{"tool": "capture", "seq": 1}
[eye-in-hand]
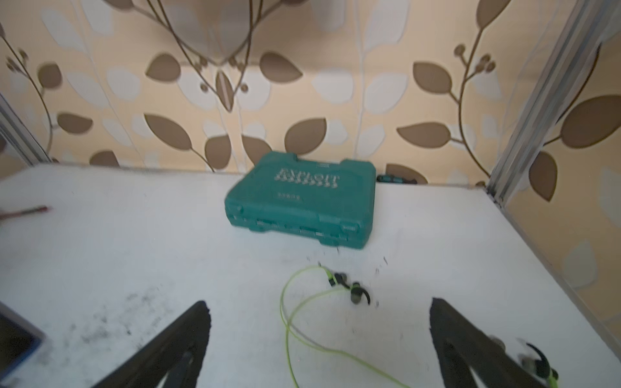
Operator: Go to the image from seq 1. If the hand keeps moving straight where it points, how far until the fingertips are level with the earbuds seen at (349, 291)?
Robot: about 14.0 cm
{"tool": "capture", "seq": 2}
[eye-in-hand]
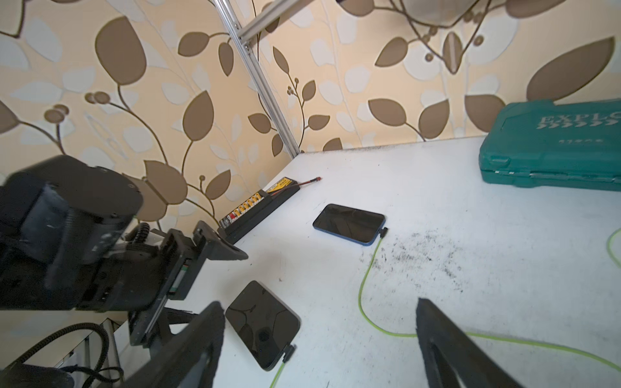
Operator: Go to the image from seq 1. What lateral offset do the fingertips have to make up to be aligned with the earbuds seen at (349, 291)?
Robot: 4.3 cm to the right
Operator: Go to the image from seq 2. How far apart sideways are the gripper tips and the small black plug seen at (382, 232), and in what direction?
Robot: 11.7 cm to the right
